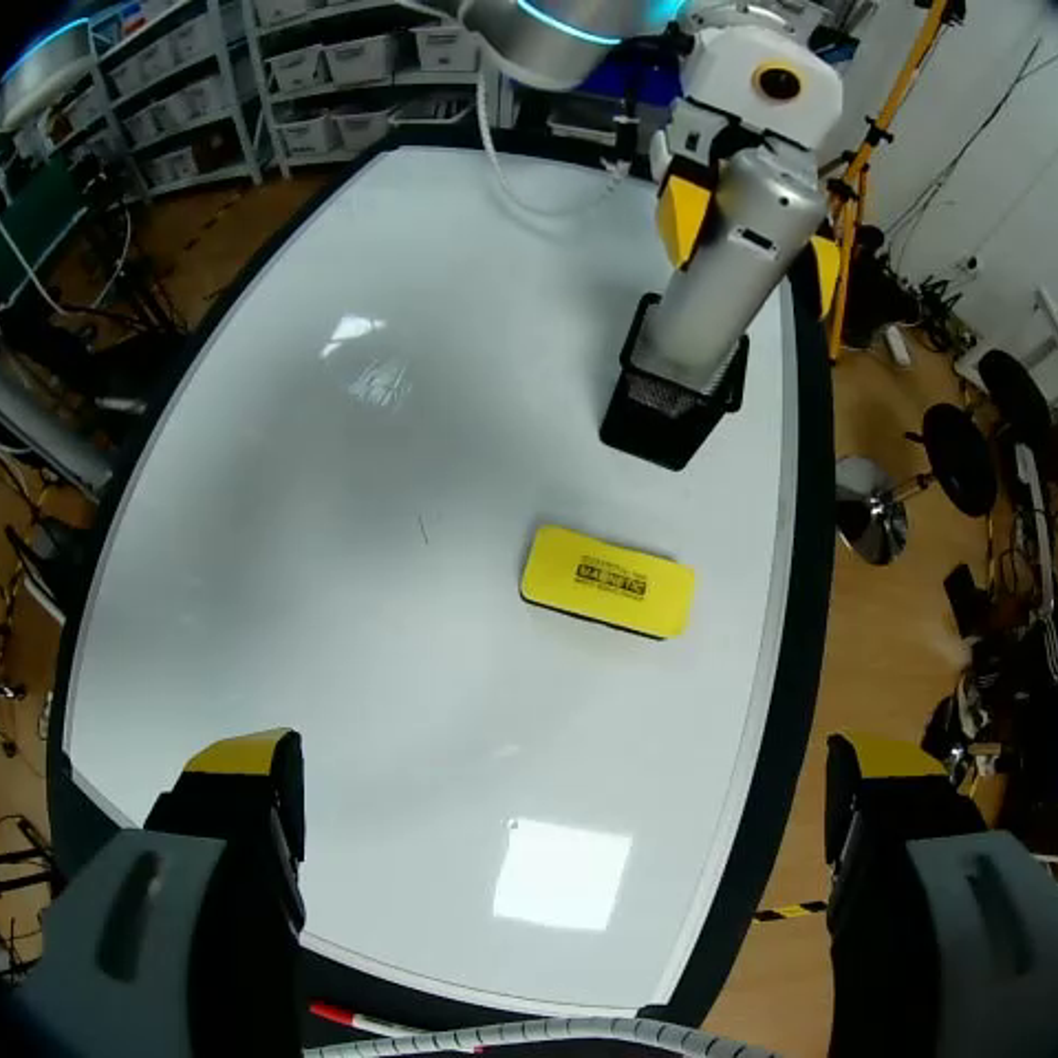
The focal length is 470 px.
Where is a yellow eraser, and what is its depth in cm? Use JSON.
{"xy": [589, 578], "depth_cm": 29.2}
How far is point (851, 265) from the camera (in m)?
1.398
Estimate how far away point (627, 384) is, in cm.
27.7
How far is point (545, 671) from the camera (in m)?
0.298
